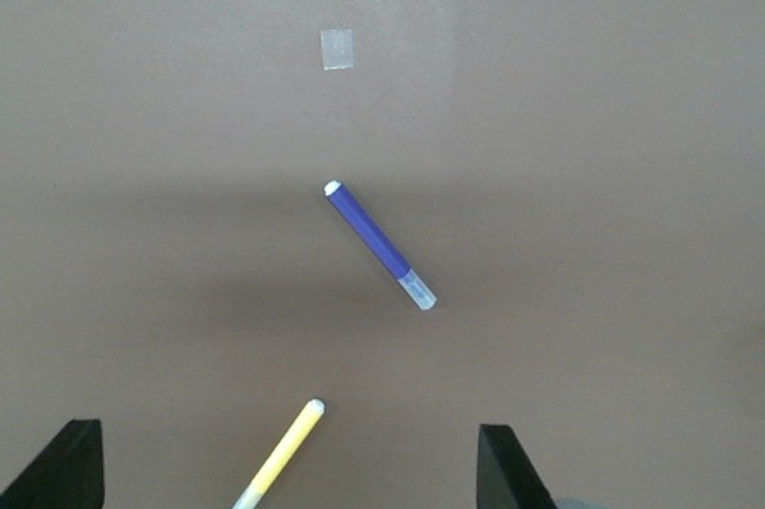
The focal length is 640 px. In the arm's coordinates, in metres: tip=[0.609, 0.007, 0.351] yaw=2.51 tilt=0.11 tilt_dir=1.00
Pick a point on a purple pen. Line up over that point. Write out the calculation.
Purple pen: pixel (380, 244)
Where the gripper would land: (316, 187)
Offset right in the picture: about 0.051 m
Offset up in the picture: about -0.047 m
Picture right, in the arm's axes = (cos(yaw), sin(yaw)) = (cos(2.51), sin(2.51)) = (-0.807, 0.590)
Picture up, in the arm's axes = (-sin(yaw), cos(yaw)) = (-0.590, -0.807)
Move = offset right * picture right + offset up * picture up = 0.051 * (-0.807, 0.590) + (-0.047) * (-0.590, -0.807) = (-0.013, 0.068) m
New position = tip + move = (0.609, 0.007) + (-0.013, 0.068) = (0.596, 0.075) m
Length of the move = sqrt((-0.013)^2 + 0.068^2) = 0.069 m
Lined up before moving (within 0.02 m)? 0.069 >= 0.02, so no
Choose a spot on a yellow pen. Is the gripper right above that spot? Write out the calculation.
Yellow pen: pixel (277, 459)
Where the gripper would land: (316, 187)
Offset right in the picture: about -0.040 m
Offset up in the picture: about -0.237 m
Picture right, in the arm's axes = (cos(yaw), sin(yaw)) = (cos(2.51), sin(2.51)) = (-0.807, 0.590)
Picture up, in the arm's axes = (-sin(yaw), cos(yaw)) = (-0.590, -0.807)
Move = offset right * picture right + offset up * picture up = -0.040 * (-0.807, 0.590) + (-0.237) * (-0.590, -0.807) = (0.172, 0.168) m
New position = tip + move = (0.609, 0.007) + (0.172, 0.168) = (0.781, 0.175) m
Length of the move = sqrt(0.172^2 + 0.168^2) = 0.240 m
Lined up (within 0.02 m)? 0.240 >= 0.02, so no
